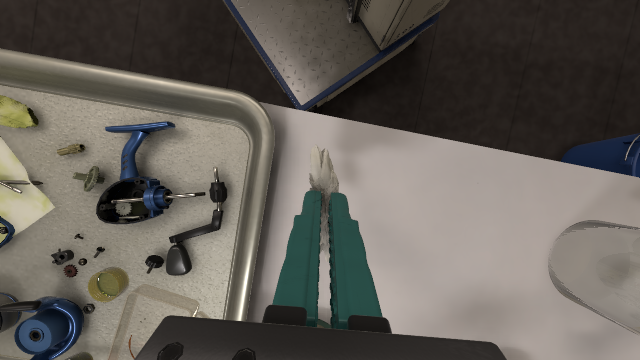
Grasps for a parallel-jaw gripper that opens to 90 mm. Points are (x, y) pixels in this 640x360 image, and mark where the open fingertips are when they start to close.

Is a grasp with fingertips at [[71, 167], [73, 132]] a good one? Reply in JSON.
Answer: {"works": true}

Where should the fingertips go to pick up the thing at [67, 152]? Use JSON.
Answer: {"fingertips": [[53, 150], [96, 150]]}

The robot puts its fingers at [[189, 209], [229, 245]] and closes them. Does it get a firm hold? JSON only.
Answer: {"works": true}

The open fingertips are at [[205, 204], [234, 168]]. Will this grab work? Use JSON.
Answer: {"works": false, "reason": "blocked"}

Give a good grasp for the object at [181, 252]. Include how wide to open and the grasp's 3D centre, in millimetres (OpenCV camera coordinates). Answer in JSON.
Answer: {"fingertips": [[192, 212], [215, 244]], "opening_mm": 39, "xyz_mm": [-116, 49, 234]}

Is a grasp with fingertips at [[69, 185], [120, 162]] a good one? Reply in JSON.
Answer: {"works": true}

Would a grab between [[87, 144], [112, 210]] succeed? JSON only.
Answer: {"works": false, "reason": "blocked"}

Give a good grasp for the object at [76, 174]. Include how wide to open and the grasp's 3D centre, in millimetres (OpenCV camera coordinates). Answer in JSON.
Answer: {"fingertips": [[79, 204], [118, 154]], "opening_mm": 62, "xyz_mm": [-215, -1, 228]}

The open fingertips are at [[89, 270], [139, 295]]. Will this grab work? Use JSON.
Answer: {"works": false, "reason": "blocked"}

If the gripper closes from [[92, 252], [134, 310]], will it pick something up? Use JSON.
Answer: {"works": false, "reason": "blocked"}

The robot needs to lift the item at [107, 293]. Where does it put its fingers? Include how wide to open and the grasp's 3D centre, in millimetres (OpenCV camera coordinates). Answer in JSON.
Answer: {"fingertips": [[112, 307], [115, 256]], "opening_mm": 53, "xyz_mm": [-206, 102, 235]}

